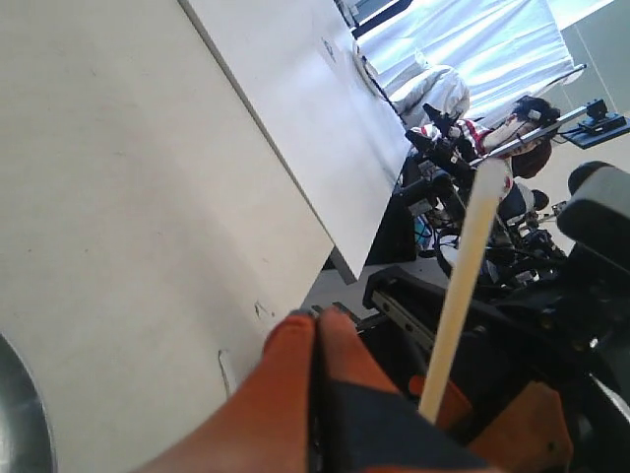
Query: please estimate depth for the surface at [300, 284]
Result: Around 72 centimetres.
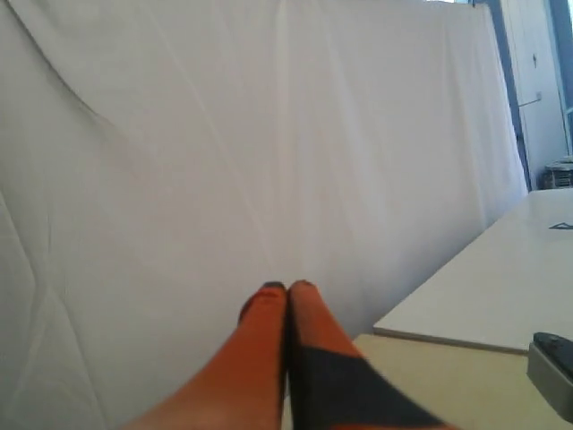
Query: please estimate depth for the surface at [544, 263]
Result: Around 127 centimetres.
